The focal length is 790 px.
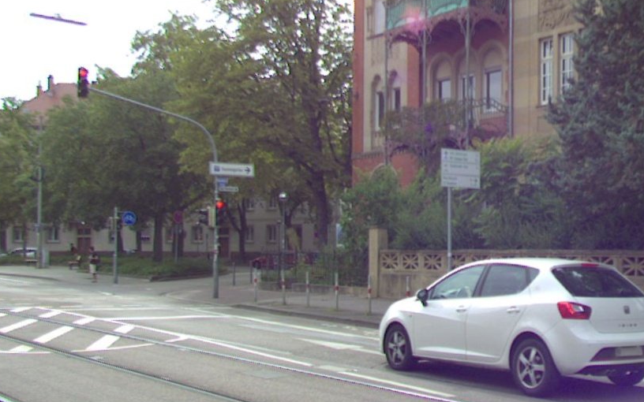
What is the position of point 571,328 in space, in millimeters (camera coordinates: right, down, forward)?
(2411, 1202, 7319)

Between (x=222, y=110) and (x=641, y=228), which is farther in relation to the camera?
(x=222, y=110)

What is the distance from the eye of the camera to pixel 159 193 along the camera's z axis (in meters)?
42.7

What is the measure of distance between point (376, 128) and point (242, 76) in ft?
18.8

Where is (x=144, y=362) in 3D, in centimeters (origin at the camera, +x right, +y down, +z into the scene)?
(-221, 204, 1078)

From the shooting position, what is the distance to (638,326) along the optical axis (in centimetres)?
711

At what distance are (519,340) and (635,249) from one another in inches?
353

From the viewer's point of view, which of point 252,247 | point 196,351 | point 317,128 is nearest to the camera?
point 196,351

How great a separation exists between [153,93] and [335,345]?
33.2m

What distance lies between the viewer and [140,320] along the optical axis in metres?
18.3

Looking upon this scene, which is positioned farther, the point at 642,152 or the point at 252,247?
the point at 252,247

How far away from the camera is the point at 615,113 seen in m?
15.9

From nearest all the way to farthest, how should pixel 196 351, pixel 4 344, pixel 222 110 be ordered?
pixel 196 351 < pixel 4 344 < pixel 222 110

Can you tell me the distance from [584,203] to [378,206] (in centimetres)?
828

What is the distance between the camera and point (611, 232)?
16.8m

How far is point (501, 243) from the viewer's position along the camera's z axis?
62.3 feet

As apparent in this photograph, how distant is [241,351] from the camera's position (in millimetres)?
12031

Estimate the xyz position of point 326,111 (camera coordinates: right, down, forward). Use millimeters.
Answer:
(361, -4367, 40663)

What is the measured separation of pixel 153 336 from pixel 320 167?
2239 cm

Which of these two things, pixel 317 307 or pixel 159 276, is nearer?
pixel 317 307

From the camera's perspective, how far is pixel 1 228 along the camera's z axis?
269 ft

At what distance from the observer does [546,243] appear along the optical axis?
59.3ft

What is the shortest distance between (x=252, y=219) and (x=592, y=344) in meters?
70.8
